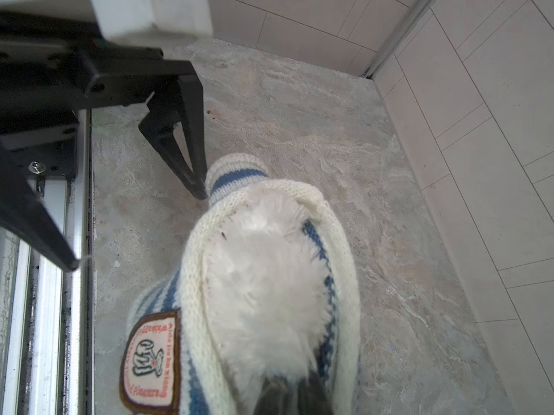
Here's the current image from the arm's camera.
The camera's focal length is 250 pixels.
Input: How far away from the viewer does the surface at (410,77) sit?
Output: roughly 709 millimeters
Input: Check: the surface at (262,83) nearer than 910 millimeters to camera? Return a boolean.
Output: true
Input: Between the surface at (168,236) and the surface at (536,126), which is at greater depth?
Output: the surface at (536,126)
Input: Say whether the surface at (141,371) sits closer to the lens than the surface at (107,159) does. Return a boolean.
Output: true
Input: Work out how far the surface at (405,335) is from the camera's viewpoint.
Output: roughly 450 millimeters
